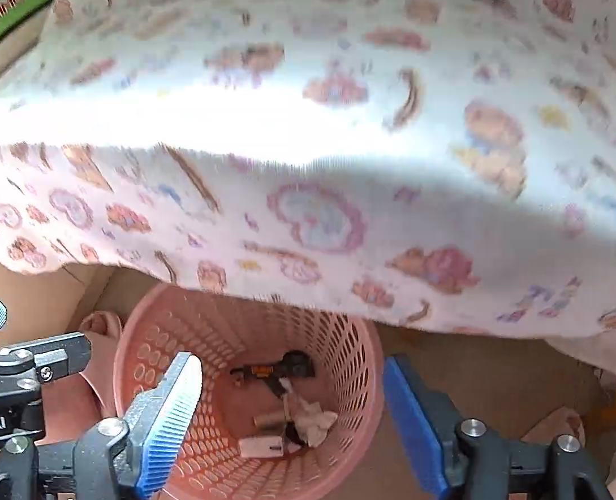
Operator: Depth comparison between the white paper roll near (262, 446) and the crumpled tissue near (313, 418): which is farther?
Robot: the crumpled tissue
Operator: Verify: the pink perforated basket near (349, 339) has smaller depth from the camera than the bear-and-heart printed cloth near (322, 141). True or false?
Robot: false
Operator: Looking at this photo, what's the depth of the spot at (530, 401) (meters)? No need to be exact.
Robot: ~0.42 m
